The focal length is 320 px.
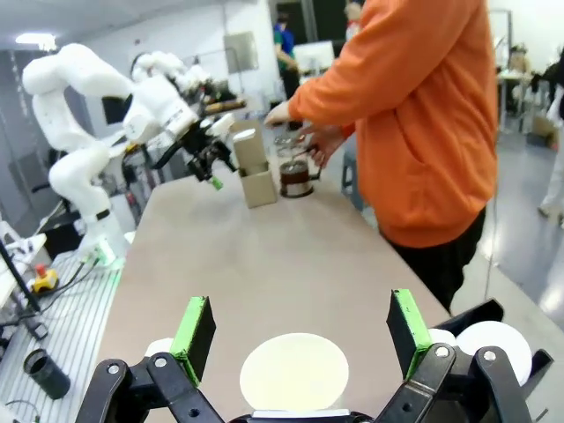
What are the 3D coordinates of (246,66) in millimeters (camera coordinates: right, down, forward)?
(-735, -3107, 6023)

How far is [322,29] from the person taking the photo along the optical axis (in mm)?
5749

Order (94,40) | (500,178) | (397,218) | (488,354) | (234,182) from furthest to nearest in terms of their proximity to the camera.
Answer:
(94,40) → (500,178) → (234,182) → (397,218) → (488,354)

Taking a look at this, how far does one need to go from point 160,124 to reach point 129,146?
75.82 inches

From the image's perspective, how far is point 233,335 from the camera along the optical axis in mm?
497

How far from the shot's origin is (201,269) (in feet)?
2.206

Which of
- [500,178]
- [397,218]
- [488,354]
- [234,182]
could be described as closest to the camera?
[488,354]

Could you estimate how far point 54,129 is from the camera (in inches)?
31.25

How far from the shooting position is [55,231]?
79.30 inches

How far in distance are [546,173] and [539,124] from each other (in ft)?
4.211

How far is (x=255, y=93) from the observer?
6259 mm

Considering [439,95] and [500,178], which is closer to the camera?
[439,95]

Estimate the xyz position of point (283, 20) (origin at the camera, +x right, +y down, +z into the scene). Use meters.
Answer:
(0.014, -2.832, 3.985)

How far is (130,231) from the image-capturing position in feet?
8.710

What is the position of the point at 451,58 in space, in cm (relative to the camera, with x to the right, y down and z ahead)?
(29.6, -28.0, 45.6)

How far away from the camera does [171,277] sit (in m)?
0.663

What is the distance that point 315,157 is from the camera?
2.858 ft

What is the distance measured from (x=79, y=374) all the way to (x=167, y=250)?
1.337 feet

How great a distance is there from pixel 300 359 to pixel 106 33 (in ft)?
23.508

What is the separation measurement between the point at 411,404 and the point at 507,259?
7.311 feet

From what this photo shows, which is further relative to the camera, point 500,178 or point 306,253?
point 500,178

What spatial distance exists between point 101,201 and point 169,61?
1.866 metres

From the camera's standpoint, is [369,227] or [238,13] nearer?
[369,227]
